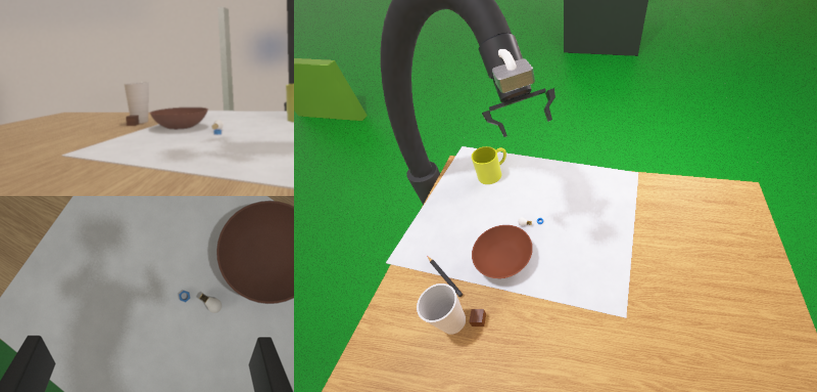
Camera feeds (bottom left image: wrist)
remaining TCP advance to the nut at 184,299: 21.8 centimetres
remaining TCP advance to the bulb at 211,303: 20.5 centimetres
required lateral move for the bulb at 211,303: Right
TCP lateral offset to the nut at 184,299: Right by 2.1 centimetres
